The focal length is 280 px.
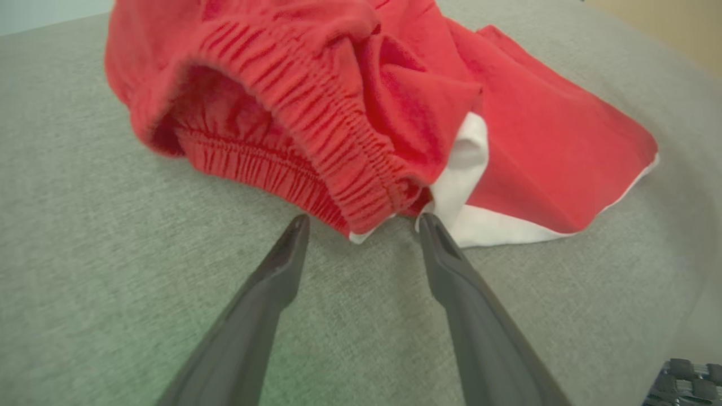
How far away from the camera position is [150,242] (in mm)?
104

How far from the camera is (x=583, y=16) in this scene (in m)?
0.339

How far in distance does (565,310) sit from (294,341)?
0.384 feet

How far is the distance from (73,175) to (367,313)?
0.141m

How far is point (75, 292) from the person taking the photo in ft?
0.298

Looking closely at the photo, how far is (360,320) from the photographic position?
0.104 meters

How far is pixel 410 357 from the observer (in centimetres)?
10.1

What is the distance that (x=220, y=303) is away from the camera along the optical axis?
9.8 centimetres

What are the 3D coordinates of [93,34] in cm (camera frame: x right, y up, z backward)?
(-19.4, 13.0, -18.2)

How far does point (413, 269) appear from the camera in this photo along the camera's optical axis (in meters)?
0.117

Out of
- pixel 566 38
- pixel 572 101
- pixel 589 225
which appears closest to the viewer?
pixel 589 225

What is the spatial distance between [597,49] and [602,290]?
299 mm

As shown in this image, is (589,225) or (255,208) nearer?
(255,208)

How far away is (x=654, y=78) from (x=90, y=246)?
1.538ft

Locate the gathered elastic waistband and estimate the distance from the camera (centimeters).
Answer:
(316, 123), 7.8 centimeters

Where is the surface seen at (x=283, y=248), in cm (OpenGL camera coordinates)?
(-2.5, -1.0, -8.5)

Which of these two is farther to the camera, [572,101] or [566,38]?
[566,38]

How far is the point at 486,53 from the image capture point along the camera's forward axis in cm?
17.5
